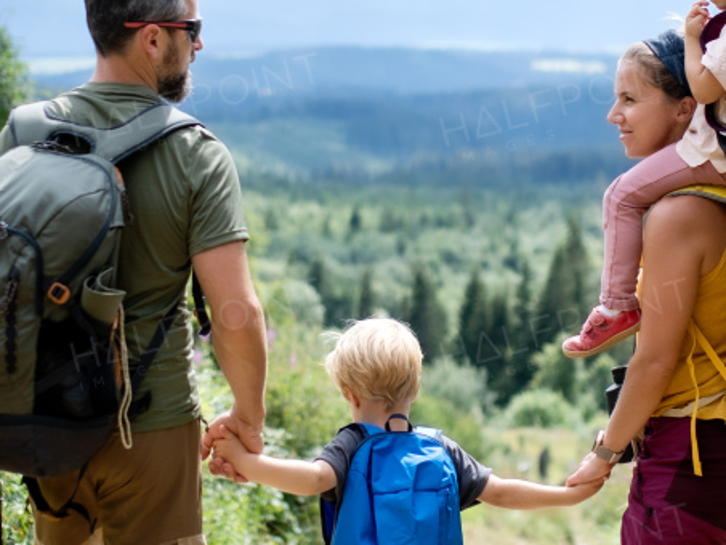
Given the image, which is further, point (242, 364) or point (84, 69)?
point (84, 69)

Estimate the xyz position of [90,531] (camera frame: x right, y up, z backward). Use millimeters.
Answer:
(-627, -599, -2713)

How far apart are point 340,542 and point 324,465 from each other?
181mm

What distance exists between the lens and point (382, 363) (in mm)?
2653

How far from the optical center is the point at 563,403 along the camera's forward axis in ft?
155

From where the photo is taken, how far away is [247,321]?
2508 mm

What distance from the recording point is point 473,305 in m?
60.3

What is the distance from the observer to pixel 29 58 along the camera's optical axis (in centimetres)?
1951

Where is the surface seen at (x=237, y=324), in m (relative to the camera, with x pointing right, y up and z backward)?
(-0.27, -0.11, -2.51)

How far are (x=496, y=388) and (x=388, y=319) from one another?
53.5 meters

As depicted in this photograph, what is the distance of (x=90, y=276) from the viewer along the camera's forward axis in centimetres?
236

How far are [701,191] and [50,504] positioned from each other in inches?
63.4

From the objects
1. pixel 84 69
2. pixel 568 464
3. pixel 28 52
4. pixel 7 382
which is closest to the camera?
pixel 7 382

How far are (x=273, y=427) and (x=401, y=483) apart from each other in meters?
6.46

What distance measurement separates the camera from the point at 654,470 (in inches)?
96.9

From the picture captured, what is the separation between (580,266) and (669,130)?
2494 inches

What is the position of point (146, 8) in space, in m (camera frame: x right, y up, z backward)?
(-0.48, 0.59, -2.58)

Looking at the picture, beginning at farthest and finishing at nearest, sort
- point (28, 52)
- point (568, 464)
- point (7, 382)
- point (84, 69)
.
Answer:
point (84, 69)
point (568, 464)
point (28, 52)
point (7, 382)

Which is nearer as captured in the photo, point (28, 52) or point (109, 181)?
point (109, 181)

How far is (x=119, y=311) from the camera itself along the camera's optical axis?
243 cm

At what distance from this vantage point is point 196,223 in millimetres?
2506

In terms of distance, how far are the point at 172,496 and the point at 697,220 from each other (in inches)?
52.0
